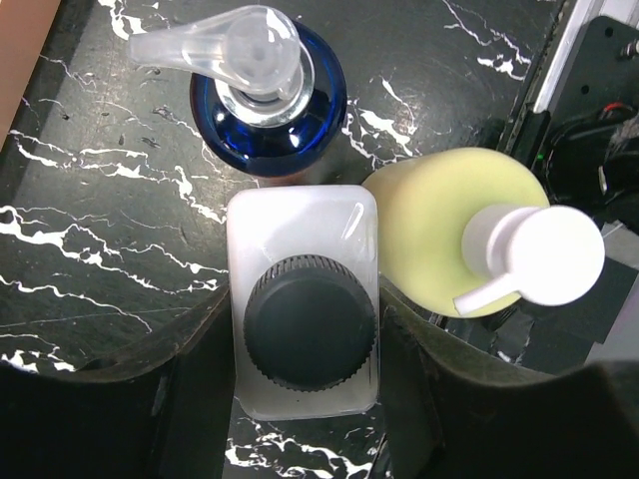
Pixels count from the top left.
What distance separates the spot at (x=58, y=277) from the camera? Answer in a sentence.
From the lens, the spot at (x=58, y=277) is about 27.0 centimetres away.
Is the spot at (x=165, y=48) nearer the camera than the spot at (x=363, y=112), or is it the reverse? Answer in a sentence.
Between the spot at (x=165, y=48) and the spot at (x=363, y=112), the one more in the foreground is the spot at (x=165, y=48).
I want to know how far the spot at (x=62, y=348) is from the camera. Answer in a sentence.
Looking through the camera, the spot at (x=62, y=348) is about 27.8 centimetres away.
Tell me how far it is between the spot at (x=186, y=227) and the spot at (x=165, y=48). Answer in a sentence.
distance from the spot at (x=186, y=227) to the spot at (x=165, y=48) is roughly 19.3 centimetres
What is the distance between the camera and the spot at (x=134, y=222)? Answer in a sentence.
From where the picture was taken, the spot at (x=134, y=222) is about 26.9 centimetres away.
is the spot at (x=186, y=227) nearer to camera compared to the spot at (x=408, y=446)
No.
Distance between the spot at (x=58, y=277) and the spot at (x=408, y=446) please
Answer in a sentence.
The actual distance between the spot at (x=58, y=277) and the spot at (x=408, y=446) is close to 27.5 centimetres.
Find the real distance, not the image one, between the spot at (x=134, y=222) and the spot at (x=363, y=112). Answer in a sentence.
The spot at (x=134, y=222) and the spot at (x=363, y=112) are 17.5 centimetres apart.
